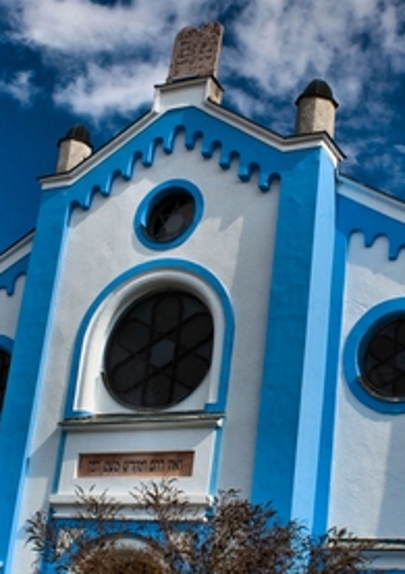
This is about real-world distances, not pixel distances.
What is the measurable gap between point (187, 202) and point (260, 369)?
11.7 feet

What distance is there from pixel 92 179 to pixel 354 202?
472 centimetres

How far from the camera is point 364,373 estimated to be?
15307 mm

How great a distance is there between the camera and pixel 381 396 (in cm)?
1487

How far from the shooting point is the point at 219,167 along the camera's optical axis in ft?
55.9

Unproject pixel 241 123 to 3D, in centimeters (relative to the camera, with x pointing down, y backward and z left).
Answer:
(-263, -1704, -64)

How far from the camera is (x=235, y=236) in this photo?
16362 mm

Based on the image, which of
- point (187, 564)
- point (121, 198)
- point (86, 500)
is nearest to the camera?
point (187, 564)

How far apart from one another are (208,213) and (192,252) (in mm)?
696

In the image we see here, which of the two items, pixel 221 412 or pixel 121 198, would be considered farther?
pixel 121 198

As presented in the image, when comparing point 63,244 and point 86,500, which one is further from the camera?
point 63,244

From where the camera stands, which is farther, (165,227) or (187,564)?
(165,227)

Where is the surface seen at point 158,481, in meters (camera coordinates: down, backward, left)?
(2.84, -15.09, 0.64)

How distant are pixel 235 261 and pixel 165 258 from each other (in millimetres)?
1293

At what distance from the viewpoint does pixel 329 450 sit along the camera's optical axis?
14.8 meters

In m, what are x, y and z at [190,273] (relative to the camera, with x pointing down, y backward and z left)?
(-0.21, -16.49, 0.20)

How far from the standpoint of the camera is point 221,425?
15019 mm

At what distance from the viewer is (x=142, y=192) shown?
1764cm

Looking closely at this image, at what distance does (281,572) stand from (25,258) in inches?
363

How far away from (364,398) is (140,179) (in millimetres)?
5580

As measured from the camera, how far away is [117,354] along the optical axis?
55.6ft

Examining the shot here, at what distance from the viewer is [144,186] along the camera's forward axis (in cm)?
1768

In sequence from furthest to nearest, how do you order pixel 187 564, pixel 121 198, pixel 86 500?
1. pixel 121 198
2. pixel 86 500
3. pixel 187 564
